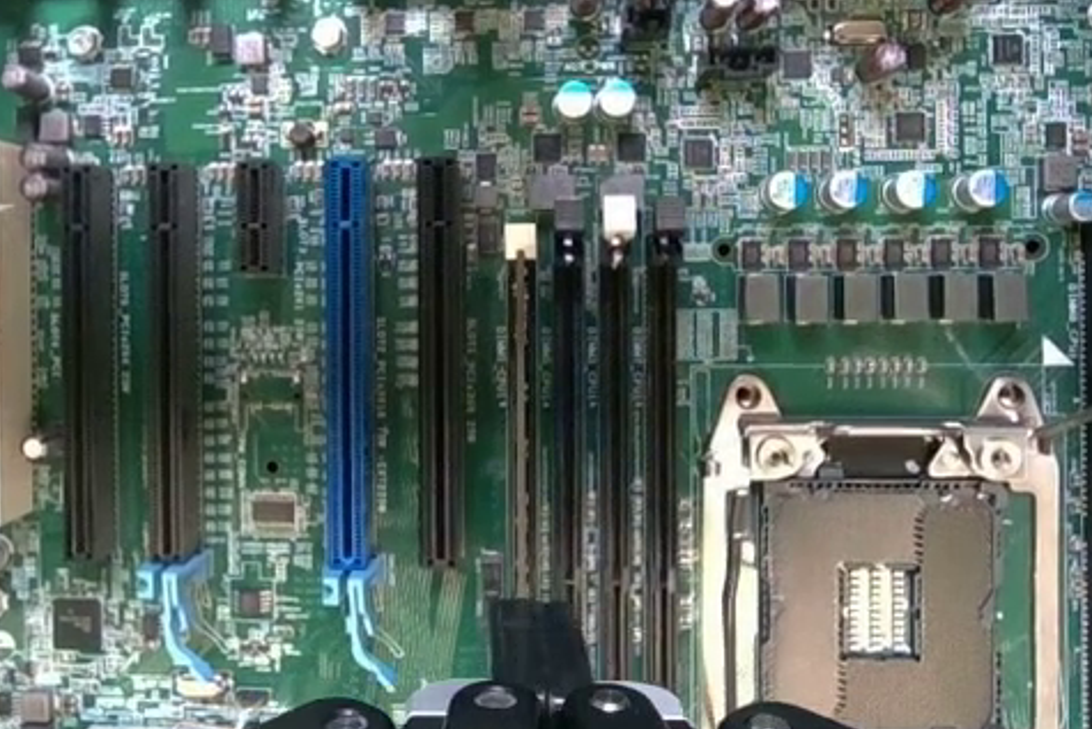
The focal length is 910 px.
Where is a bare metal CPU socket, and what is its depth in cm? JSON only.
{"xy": [877, 589], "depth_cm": 19.8}
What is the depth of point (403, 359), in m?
0.208
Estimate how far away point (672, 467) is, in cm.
19.9
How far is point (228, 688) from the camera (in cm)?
21.1
